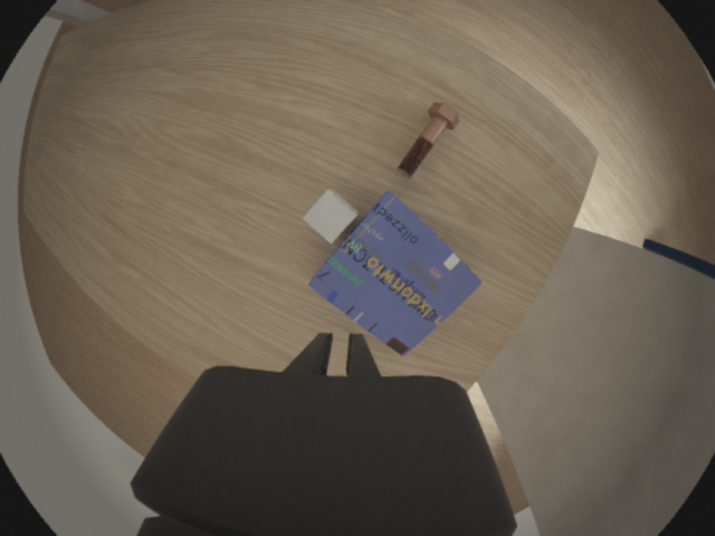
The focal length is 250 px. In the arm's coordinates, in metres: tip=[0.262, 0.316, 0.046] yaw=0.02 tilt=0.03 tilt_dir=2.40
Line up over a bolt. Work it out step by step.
Bolt: pixel (429, 136)
Going straight down, the gripper lands at: (353, 270)
Offset right in the image ≈ 0.063 m
Offset up in the image ≈ 0.115 m
Image right, in the arm's axes = (cos(yaw), sin(yaw)) = (cos(0.02), sin(0.02)) = (1.000, 0.020)
Image up, in the arm's axes = (-sin(yaw), cos(yaw)) = (-0.020, 1.000)
Move = offset right · image right + offset up · image up = 0.063 · (1.000, 0.020) + 0.115 · (-0.020, 1.000) = (0.061, 0.116) m
New position = tip + move = (0.262, 0.316) + (0.061, 0.116) = (0.323, 0.432) m
Distance to move = √(0.061² + 0.116²) = 0.131 m
Lined up before the move (within 0.02 m)? 0.131 ≥ 0.02, so no
